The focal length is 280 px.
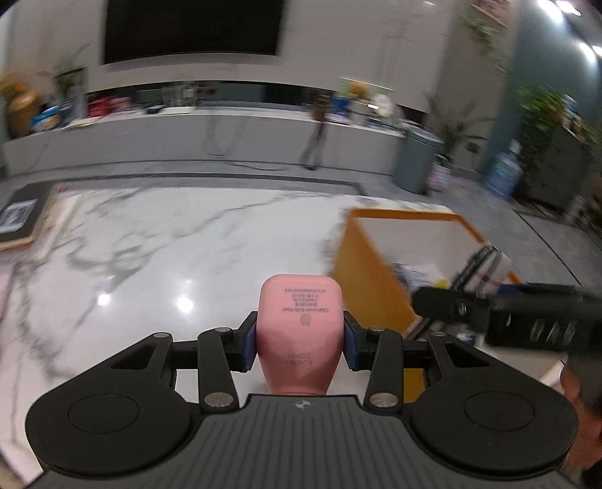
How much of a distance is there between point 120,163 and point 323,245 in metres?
1.738

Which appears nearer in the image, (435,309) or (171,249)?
(435,309)

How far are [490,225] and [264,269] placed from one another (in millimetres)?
1856

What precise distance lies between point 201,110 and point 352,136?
0.981 m

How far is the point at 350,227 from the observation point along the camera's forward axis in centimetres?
36.2

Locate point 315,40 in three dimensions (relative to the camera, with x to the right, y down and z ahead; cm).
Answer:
(8.5, -137.7, 145.3)

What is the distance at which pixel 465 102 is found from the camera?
5.953 ft

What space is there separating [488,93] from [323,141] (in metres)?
1.628

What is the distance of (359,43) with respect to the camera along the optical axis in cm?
149.4

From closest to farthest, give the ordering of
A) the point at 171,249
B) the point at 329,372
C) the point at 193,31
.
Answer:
the point at 329,372, the point at 171,249, the point at 193,31

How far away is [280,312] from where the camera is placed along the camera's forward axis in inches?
5.02

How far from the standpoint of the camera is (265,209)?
557mm

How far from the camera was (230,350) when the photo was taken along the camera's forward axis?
0.330ft

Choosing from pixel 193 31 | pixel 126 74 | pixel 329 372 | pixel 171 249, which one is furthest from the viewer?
pixel 126 74

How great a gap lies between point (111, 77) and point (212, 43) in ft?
2.584

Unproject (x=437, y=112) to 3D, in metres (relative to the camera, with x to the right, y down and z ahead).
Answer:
(1.037, -1.075, 1.804)

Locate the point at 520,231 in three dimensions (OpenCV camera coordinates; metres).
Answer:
(1.708, -0.159, 1.713)

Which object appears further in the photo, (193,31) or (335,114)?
(335,114)

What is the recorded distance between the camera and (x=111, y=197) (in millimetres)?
517

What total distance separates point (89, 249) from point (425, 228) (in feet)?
1.888

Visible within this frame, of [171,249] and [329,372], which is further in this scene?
[171,249]

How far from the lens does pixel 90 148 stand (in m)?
1.410

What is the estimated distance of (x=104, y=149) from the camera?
1445 millimetres
